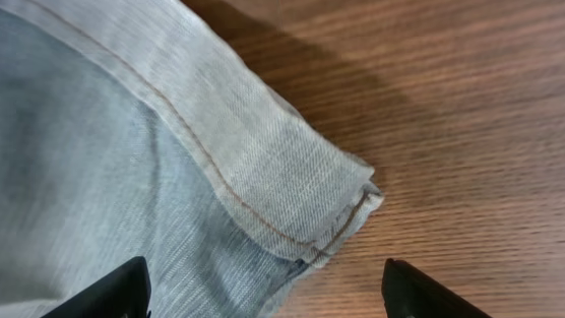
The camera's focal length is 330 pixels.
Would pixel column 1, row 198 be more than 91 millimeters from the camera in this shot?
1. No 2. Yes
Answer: 2. Yes
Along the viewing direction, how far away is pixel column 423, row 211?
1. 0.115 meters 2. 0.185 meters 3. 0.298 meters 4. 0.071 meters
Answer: 1. 0.115 meters
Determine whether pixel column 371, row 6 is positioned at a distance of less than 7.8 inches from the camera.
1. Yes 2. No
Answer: 1. Yes
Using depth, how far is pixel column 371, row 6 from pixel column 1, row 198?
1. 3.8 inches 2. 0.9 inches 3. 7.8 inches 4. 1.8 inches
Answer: 3. 7.8 inches
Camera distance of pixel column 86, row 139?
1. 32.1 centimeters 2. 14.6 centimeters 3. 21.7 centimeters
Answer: 2. 14.6 centimeters
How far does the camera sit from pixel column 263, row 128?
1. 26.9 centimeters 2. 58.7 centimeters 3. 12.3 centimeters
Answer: 3. 12.3 centimeters
